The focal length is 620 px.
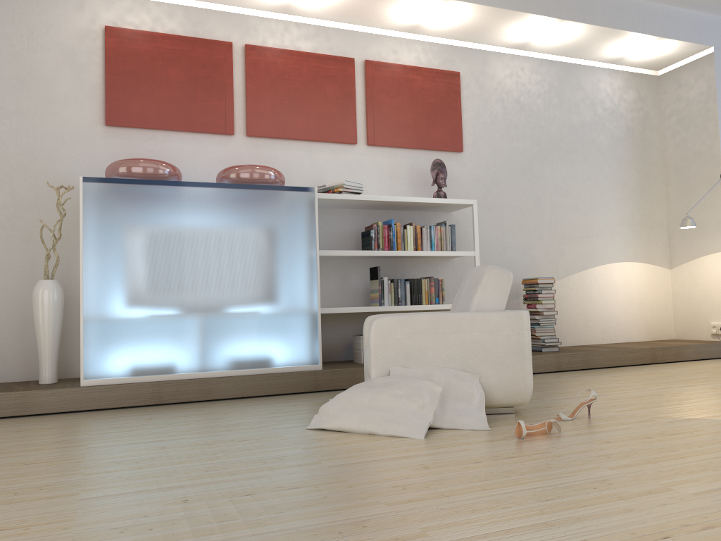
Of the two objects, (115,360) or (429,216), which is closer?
(115,360)

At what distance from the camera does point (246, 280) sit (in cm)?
455

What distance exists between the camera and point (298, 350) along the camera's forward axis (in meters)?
4.66

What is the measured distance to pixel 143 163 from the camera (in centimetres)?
442

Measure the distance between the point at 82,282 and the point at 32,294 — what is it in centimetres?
78

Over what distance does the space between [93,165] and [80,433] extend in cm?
234

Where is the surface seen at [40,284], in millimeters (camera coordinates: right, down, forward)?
(-2216, 100, 4323)

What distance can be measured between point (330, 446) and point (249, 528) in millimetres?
1046

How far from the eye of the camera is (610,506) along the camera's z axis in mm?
1877

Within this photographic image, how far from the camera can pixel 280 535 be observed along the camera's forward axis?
1728 mm

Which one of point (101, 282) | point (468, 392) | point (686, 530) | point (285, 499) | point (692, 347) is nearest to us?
point (686, 530)

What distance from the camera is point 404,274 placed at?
5.79 meters

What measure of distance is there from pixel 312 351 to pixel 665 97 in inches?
205

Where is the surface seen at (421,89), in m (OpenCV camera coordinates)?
(0.58, -1.72, 5.95)

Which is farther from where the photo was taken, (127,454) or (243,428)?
(243,428)

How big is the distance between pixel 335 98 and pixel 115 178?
85.9 inches

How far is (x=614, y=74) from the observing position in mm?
6932

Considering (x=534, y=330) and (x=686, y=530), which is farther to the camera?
(x=534, y=330)

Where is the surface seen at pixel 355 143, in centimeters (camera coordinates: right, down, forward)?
(-4, -115, 566)

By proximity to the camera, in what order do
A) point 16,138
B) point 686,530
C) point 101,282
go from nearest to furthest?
point 686,530, point 101,282, point 16,138

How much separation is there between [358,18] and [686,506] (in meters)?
4.93

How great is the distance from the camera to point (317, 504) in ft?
6.54

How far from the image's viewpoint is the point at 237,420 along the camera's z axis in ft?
11.7
